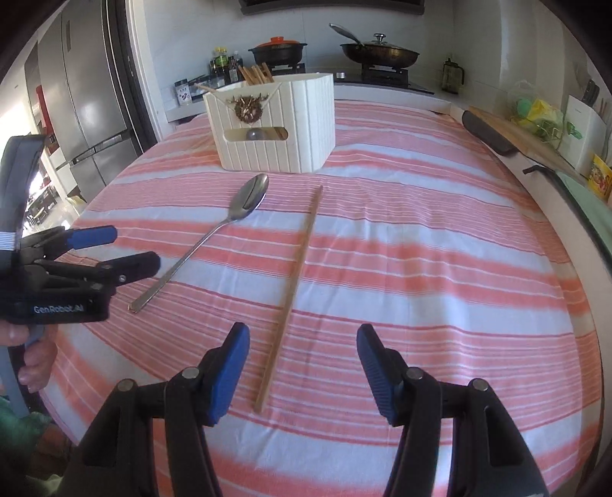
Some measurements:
camera to point column 202, row 213 distance pls
10.0 in
Point column 297, row 94 is how far from the camera?
8.1 in
Distance to point column 354, row 288 exceeds distance to point column 437, row 412 by how much?
4.8 in
Estimate depth: point column 374, row 220.
8.8 in
Determine whether point column 350, row 127 is positioned at a distance of less than 8 in from the camera. (yes/no)
no
How far does point column 374, row 220 sit from point column 350, row 127?
11.6 in
Give me the range from the camera to point column 493, row 249.
7.3 in
Calculate the distance from point column 202, row 213 to point column 297, row 94.
6.9 in
